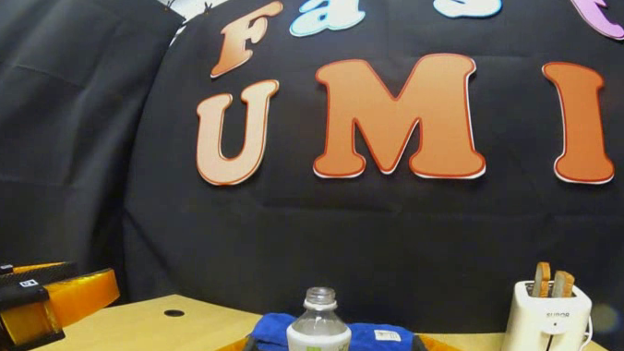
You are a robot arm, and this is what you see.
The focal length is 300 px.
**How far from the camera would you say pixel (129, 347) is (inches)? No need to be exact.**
Somewhere near 16in.

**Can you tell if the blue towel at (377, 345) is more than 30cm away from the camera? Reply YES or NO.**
YES

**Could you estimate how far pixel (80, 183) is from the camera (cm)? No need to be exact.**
It's 81cm away.

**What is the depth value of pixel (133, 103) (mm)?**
Pixel (133, 103) sits about 1095mm away.

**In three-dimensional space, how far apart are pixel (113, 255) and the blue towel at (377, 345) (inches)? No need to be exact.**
Around 37in.

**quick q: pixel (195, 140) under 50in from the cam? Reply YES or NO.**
YES

